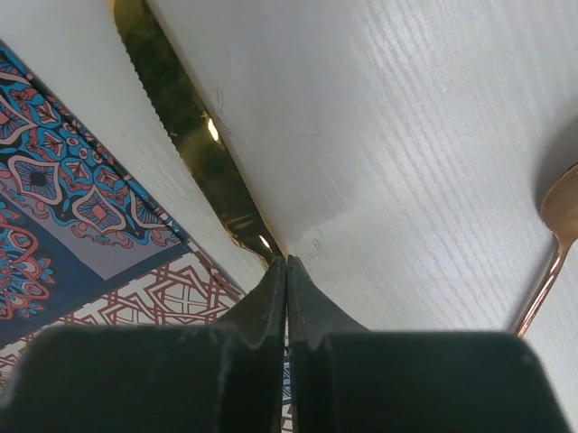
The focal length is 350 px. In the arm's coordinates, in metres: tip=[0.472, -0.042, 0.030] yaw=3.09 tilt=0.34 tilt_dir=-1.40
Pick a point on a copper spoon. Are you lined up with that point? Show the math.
Copper spoon: pixel (558, 209)
Going straight down, the gripper lands at: (289, 245)
Offset right in the image ~ 0.105 m
Offset up in the image ~ 0.026 m
Image right, in the arm's axes = (cos(yaw), sin(yaw)) = (cos(3.09), sin(3.09)) = (-0.999, 0.052)
Image up, in the arm's axes = (-sin(yaw), cos(yaw)) = (-0.052, -0.999)
Move = offset right * image right + offset up * image up = 0.105 * (-0.999, 0.052) + 0.026 * (-0.052, -0.999) = (-0.106, -0.021) m
Goal = tip + move = (0.472, -0.042) + (-0.106, -0.021) = (0.366, -0.063) m
Length of the move = sqrt((-0.106)**2 + (-0.021)**2) = 0.108 m
Lined up (within 0.02 m)? 0.108 >= 0.02, so no
